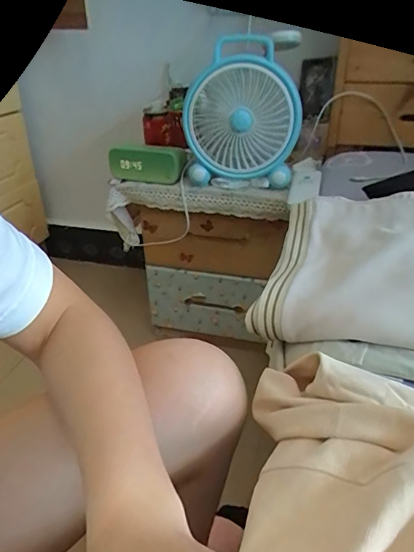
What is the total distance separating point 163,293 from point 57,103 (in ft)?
2.384

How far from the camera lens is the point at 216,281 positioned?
3.108 feet

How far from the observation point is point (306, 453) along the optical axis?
0.302 meters

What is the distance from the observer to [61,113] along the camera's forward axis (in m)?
1.294

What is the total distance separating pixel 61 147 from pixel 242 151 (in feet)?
2.530

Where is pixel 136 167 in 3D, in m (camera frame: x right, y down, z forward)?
(-0.138, -0.213, 0.841)

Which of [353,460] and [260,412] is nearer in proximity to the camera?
[353,460]

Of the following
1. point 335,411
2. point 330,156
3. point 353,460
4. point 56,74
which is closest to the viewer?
point 353,460

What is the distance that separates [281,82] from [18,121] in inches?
33.97

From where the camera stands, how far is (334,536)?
0.781 ft

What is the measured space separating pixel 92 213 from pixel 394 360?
113.5 centimetres

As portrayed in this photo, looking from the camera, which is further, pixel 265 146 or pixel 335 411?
pixel 265 146

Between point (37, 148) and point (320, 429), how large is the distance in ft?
4.273

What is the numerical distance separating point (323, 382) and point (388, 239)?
0.205 meters

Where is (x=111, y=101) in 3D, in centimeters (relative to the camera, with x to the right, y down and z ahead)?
(-27.0, -49.2, 120.3)

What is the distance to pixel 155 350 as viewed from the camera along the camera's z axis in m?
0.346

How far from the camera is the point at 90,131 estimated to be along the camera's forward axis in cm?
126.3

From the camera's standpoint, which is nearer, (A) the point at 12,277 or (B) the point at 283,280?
(A) the point at 12,277

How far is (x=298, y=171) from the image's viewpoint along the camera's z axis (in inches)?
32.47

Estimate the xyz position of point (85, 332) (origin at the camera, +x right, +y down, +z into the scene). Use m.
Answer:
(-0.092, 0.043, 0.324)

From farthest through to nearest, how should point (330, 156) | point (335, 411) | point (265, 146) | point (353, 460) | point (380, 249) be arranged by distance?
point (330, 156)
point (265, 146)
point (380, 249)
point (335, 411)
point (353, 460)

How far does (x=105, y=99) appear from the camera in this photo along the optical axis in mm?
1213

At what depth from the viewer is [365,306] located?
390mm
